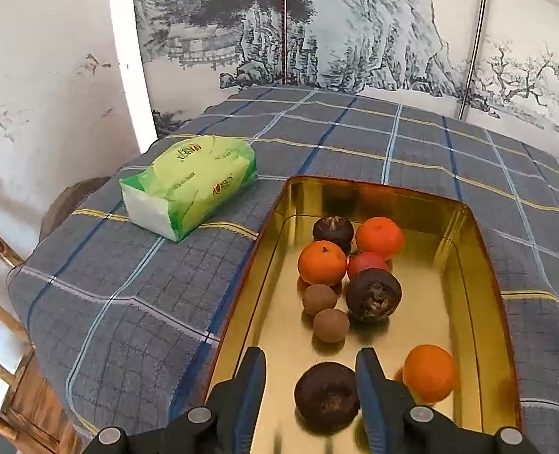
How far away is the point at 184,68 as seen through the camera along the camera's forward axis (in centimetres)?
85.5

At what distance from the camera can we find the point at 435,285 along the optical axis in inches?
9.51

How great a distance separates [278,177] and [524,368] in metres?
0.331

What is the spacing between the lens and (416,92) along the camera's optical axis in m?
0.717

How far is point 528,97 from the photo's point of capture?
57.0cm

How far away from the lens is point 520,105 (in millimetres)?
595

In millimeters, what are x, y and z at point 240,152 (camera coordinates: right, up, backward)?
(-45, 84, -340)

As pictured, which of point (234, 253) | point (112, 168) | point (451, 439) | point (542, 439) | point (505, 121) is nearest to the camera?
point (451, 439)

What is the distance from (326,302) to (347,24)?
29.46 inches

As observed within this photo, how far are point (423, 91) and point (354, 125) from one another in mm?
364

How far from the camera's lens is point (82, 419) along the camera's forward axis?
6.30 inches

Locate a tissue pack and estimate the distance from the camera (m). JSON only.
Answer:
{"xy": [191, 186], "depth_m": 0.290}

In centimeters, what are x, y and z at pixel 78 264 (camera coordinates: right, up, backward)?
(-22.0, -3.0, -28.2)

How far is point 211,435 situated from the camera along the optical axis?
0.065m

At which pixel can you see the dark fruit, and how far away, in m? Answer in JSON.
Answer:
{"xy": [327, 397], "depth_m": 0.148}

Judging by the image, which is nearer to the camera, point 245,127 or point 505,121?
point 245,127

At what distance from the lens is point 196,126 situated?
0.543 metres

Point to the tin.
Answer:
(489, 259)

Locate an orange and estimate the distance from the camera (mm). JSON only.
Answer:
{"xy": [429, 374], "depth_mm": 152}

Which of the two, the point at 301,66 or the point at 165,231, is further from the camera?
the point at 301,66

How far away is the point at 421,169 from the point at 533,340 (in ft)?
0.913
